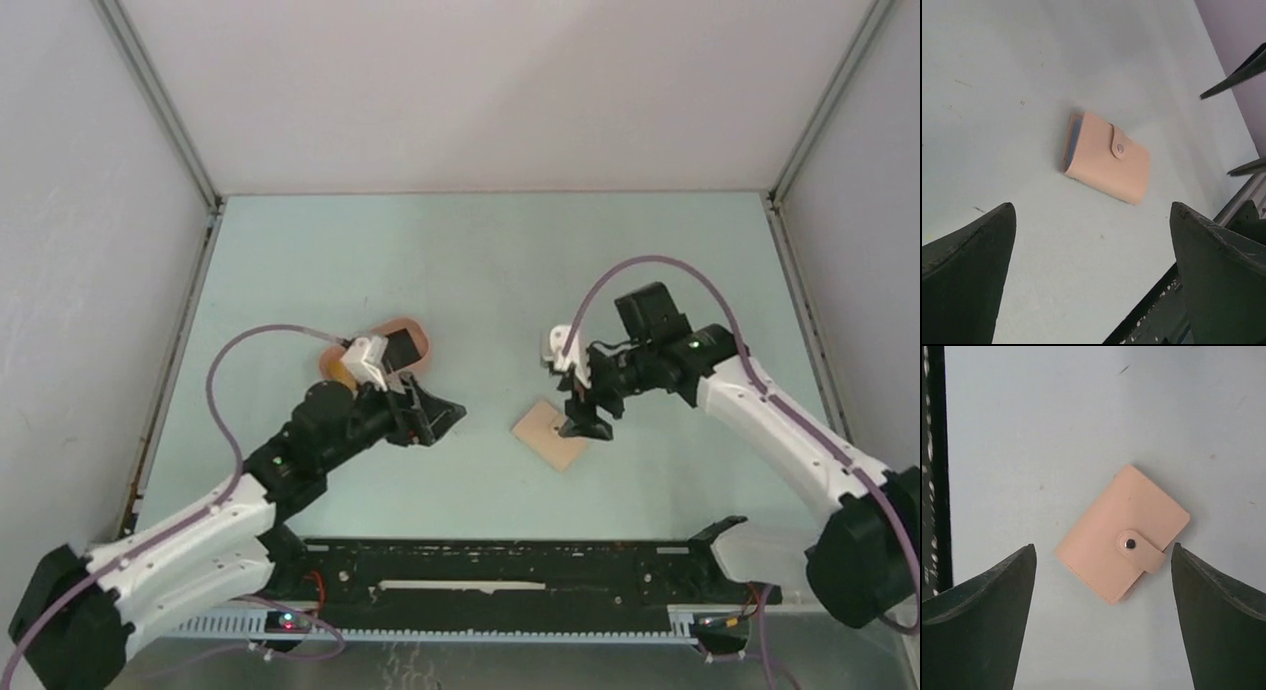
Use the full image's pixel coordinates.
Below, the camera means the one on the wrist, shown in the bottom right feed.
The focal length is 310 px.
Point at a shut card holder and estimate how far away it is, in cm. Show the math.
Pixel: (1114, 523)
Edge pixels: (1086, 584), (1163, 491)
Size in pixels = √((1163 − 1086)² + (584 − 491)²) = 121 px
Physical size ≈ 10.3 cm
Depth = focal length × physical size ÷ size in pixels = 310 × 10.3 ÷ 121 = 26.4 cm
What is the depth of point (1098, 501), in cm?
27.3
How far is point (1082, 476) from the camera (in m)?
0.287
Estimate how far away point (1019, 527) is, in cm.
28.8
